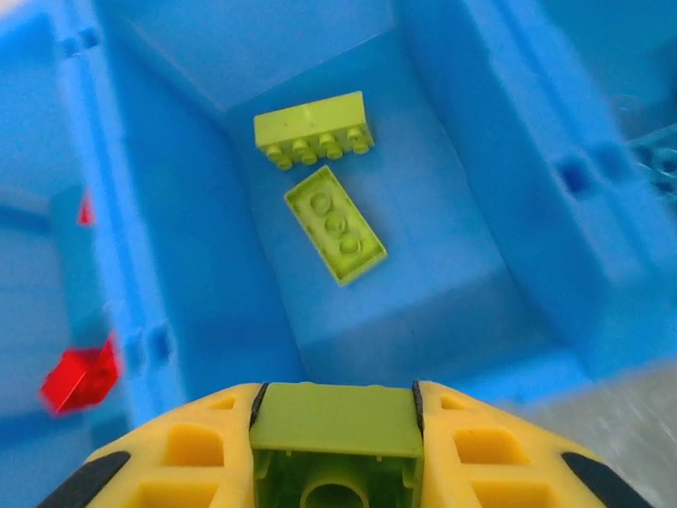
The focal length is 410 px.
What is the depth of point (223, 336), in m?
0.17
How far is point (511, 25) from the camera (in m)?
0.13
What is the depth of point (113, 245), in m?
0.15
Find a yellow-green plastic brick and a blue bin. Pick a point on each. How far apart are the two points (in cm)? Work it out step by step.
Yellow-green plastic brick: pixel (349, 248), depth ≈ 23.2 cm
Blue bin: pixel (523, 286), depth ≈ 20.7 cm
Offset across the image ≈ 8.9 cm
Depth offset = 23.2 - 20.7 = 2.5 cm
Straight-line distance = sqrt(offset across the image^2 + depth offset^2) = sqrt(8.9^2 + 2.5^2) = 9.2 cm
